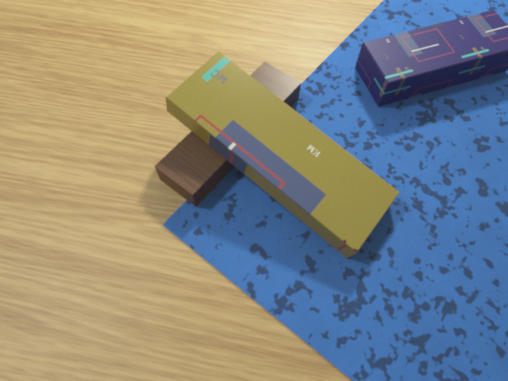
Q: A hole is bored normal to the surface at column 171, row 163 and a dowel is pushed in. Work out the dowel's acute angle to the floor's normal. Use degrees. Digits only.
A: 0
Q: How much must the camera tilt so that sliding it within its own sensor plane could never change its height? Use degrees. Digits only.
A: 27
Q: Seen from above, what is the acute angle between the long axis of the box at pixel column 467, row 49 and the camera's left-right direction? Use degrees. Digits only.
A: 19
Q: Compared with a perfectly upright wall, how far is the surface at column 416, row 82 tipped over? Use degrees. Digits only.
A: 0
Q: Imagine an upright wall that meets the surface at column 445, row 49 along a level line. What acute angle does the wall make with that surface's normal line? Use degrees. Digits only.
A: 0
